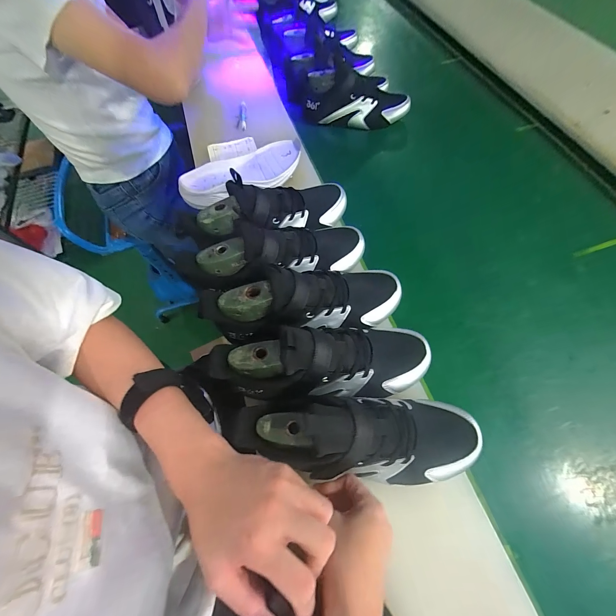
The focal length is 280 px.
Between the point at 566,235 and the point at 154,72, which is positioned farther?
the point at 566,235

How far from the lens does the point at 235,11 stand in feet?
2.287

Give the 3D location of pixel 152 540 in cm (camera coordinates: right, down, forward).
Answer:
(-13.9, 20.9, 25.0)

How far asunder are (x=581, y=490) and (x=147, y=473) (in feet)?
1.736

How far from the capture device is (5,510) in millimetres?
167

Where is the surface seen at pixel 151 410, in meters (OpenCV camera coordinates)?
(-0.149, 0.097, 0.264)

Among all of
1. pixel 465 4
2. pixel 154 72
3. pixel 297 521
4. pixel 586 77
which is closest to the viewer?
pixel 297 521

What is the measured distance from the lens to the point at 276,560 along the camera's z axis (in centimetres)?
19.0

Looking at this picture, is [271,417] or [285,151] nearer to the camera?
[271,417]

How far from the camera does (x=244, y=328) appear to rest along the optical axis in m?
0.366

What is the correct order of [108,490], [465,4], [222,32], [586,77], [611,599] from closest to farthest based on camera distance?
[108,490] → [611,599] → [586,77] → [222,32] → [465,4]

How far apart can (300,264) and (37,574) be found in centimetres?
36.1

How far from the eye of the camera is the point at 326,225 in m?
0.475

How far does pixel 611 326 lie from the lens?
1.452 ft

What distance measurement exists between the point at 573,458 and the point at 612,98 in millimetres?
712

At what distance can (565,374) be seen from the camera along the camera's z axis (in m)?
0.416

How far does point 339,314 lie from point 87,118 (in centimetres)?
68.8

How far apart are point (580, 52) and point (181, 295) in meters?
1.321

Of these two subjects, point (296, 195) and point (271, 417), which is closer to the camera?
point (271, 417)

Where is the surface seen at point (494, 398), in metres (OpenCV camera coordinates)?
(0.274, 0.134, 0.410)

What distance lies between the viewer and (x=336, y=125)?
69.2 centimetres

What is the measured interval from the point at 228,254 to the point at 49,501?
0.280 metres

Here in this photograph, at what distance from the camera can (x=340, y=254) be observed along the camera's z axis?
0.429 meters
